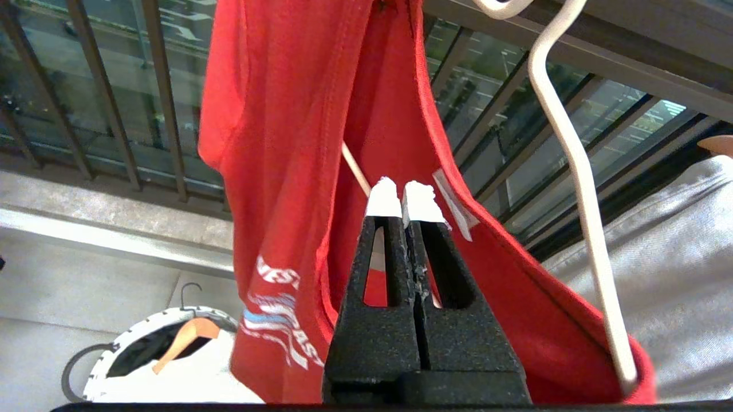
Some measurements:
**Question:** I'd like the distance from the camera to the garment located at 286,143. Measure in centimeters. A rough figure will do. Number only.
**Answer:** 21

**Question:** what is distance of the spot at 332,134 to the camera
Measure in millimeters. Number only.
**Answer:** 162

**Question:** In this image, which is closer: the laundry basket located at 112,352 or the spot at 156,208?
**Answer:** laundry basket located at 112,352

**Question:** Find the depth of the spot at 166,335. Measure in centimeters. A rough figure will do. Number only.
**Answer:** 92

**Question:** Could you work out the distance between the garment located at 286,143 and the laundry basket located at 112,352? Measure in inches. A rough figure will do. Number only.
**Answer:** 37

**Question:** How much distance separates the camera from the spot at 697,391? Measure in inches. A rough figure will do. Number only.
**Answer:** 15

